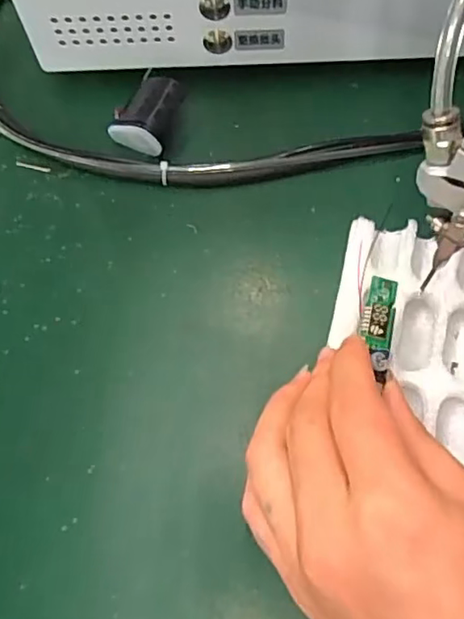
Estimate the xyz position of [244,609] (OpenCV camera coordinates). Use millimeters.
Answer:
(6, 122, 253)

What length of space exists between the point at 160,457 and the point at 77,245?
126 mm

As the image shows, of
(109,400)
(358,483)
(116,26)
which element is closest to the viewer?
(358,483)

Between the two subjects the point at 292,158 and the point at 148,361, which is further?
the point at 292,158

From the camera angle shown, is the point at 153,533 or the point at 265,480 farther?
the point at 153,533

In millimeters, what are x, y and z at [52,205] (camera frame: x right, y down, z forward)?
(-103, -61, 337)

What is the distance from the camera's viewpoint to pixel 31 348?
303 millimetres

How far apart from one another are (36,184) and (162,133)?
80 mm

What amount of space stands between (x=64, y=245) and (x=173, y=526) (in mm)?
158

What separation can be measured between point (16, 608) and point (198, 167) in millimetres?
226

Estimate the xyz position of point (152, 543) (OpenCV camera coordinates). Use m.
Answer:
(-0.034, 0.099, 0.265)

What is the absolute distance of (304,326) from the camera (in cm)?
30.2

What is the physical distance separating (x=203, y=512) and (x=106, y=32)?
0.266 metres

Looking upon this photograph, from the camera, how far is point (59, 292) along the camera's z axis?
314 millimetres

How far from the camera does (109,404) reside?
0.290 m

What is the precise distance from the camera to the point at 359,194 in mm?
326

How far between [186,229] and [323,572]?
7.66 inches

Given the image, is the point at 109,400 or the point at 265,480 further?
the point at 109,400

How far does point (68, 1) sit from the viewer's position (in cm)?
31.2

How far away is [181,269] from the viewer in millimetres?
315

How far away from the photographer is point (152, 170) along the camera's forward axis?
1.079 feet

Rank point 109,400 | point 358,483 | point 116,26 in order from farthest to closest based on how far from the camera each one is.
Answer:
point 116,26
point 109,400
point 358,483

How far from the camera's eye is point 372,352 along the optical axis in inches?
9.82
